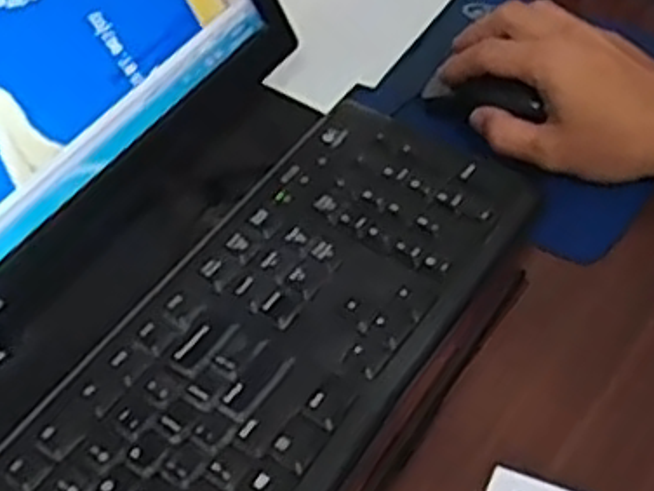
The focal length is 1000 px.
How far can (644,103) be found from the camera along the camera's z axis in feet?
1.65

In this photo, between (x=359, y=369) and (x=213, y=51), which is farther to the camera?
(x=213, y=51)

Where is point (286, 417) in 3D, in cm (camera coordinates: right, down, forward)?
(-1.7, 8.0, 48.8)

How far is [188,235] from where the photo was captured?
24.32 inches

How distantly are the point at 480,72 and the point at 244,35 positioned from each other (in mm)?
132

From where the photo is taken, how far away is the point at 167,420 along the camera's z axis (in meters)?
0.50

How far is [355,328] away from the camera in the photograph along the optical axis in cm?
50.8

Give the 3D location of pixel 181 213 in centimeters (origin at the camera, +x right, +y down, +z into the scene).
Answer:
(-8.3, -2.0, 62.1)

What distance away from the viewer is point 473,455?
458mm

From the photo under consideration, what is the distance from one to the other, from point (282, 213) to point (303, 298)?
0.06 m

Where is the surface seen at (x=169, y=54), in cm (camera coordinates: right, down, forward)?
(-7.9, -9.9, 53.2)

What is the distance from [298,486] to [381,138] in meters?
0.21

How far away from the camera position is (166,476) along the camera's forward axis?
48.7 cm

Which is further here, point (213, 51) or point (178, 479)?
point (213, 51)

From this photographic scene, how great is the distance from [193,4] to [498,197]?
188mm

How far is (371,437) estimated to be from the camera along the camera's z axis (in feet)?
1.57

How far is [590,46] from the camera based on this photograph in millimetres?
519

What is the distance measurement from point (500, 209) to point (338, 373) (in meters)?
0.12

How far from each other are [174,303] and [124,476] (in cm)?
9.3

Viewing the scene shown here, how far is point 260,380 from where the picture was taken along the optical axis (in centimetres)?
50.6

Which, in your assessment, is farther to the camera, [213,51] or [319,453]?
[213,51]
